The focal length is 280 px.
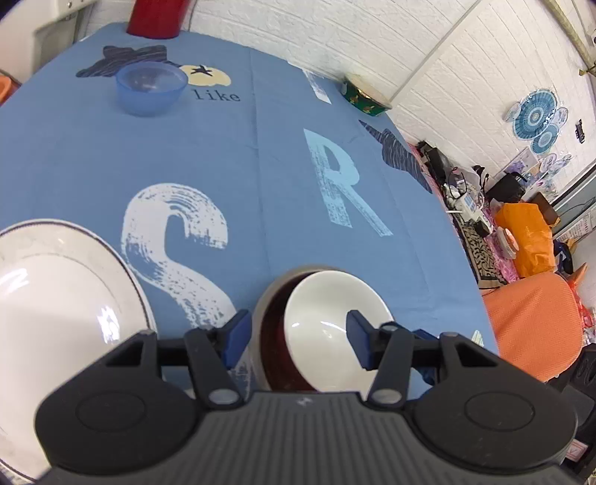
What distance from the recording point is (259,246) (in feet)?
0.897

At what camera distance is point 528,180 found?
127.3 cm

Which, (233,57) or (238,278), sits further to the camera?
(233,57)

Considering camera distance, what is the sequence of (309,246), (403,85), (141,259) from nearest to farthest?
(141,259), (309,246), (403,85)

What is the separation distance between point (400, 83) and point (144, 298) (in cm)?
92.1

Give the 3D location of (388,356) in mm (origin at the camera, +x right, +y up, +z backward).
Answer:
(25, -34, -81)

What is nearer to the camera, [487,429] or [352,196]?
[487,429]

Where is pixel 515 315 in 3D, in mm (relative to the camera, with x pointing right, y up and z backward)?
(676, -220, -703)

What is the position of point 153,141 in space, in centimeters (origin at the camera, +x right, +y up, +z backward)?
(-18.0, 12.3, -27.1)

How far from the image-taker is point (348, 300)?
8.97 inches

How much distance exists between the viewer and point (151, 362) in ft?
0.232

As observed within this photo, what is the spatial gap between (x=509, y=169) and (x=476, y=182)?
0.460 m

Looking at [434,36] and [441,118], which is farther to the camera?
[441,118]

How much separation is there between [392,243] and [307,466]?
0.382 meters

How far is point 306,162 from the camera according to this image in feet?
1.291

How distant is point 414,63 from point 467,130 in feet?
1.405

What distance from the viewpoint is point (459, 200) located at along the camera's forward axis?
2.872 ft

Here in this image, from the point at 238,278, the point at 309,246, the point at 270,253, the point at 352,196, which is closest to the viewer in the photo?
the point at 238,278

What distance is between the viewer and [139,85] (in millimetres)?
286

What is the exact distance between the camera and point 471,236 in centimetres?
83.7

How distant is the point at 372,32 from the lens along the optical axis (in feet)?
1.959

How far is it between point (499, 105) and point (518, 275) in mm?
747

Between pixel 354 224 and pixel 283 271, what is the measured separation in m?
0.144
